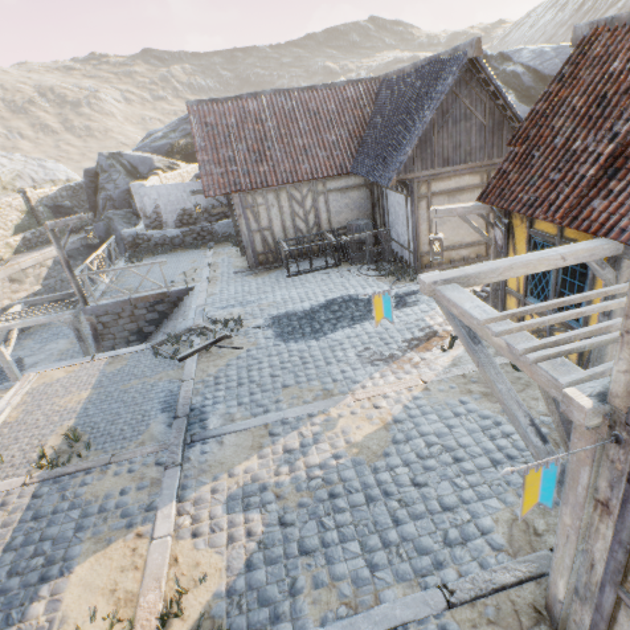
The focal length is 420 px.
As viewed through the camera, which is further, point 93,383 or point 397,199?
point 397,199

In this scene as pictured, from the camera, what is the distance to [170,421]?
28.3ft

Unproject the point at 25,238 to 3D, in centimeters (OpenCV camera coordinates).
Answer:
(-1759, -457, 2785)

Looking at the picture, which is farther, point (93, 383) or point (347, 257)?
point (347, 257)

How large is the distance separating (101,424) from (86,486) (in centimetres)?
189

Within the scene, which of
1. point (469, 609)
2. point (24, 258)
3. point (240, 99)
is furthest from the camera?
point (24, 258)

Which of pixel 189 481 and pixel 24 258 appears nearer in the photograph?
pixel 189 481

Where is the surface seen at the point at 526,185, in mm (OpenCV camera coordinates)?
(3981, -2410, 7810)

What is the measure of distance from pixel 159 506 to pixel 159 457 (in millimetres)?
1266

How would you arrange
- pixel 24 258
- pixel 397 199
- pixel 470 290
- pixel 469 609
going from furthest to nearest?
pixel 24 258 > pixel 397 199 > pixel 470 290 > pixel 469 609

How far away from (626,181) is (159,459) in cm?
870

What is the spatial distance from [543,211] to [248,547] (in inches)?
270

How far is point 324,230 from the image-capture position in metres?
16.4

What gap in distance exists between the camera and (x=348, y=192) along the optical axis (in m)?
16.5

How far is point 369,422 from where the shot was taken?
7470mm

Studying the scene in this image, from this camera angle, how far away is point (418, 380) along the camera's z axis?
8.37 meters

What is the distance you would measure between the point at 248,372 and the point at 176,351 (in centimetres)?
257

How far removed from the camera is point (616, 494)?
280 centimetres

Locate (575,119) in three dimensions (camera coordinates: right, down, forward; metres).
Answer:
(4.69, -3.50, 7.48)

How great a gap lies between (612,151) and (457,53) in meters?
7.09

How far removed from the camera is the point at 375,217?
669 inches

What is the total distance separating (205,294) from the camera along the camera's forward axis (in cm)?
1504

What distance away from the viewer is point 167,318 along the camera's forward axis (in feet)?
54.8
